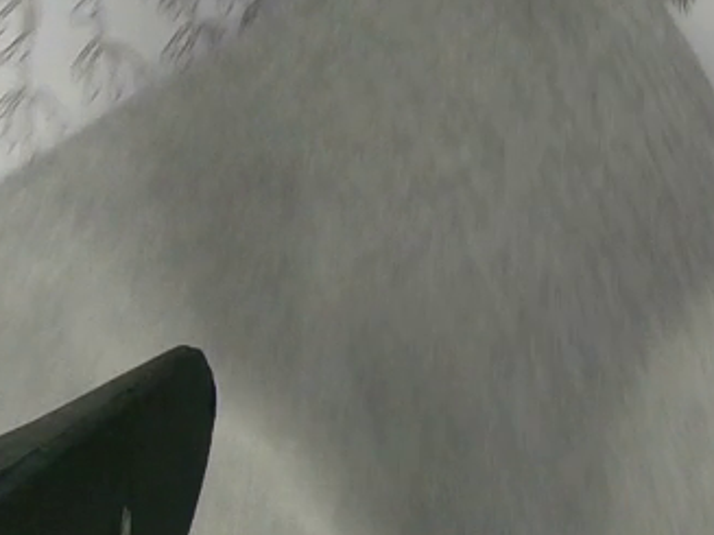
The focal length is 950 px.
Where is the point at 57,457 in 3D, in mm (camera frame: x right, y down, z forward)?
(-31, 20, 103)

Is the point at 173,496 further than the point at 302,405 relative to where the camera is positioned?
No

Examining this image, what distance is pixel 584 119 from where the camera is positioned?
19.1cm

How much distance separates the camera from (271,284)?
217 millimetres

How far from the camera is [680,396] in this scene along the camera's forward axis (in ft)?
0.655

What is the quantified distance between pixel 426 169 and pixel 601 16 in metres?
0.048

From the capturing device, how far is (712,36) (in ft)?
0.595

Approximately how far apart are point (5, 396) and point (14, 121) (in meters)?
0.067

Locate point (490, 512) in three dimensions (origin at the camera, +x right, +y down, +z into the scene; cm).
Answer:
(3.1, 5.6, 21.7)

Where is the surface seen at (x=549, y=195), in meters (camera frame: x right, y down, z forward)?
(0.041, -0.015, 0.197)

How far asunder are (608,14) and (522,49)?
0.061ft

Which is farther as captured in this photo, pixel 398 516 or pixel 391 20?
pixel 398 516

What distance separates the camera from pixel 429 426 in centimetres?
21.6

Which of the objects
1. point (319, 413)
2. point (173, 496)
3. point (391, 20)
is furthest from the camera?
point (319, 413)

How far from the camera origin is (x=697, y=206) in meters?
0.190

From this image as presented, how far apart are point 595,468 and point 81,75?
5.65 inches

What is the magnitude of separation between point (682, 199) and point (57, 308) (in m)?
0.145

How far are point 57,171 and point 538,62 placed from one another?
11.1 centimetres

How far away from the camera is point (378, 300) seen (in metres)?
0.212

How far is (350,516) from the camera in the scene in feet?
0.740

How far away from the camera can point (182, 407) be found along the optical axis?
0.141 m

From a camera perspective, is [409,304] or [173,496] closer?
[173,496]

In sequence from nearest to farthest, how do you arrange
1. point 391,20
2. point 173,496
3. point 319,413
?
point 173,496 < point 391,20 < point 319,413
